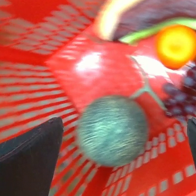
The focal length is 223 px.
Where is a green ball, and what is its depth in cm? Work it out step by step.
Position in the image: (109, 130)
Edge pixels: (109, 95), (115, 166)
Apparent size = √((115 − 109)² + (166 − 95)²) = 71 px
Real size ≈ 11.1 cm
Distance from the camera = focal length × real size / apparent size = 223 × 11.1 / 71 = 34.9 cm
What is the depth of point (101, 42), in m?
0.44
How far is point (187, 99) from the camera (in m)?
0.36
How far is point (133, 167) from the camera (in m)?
0.34
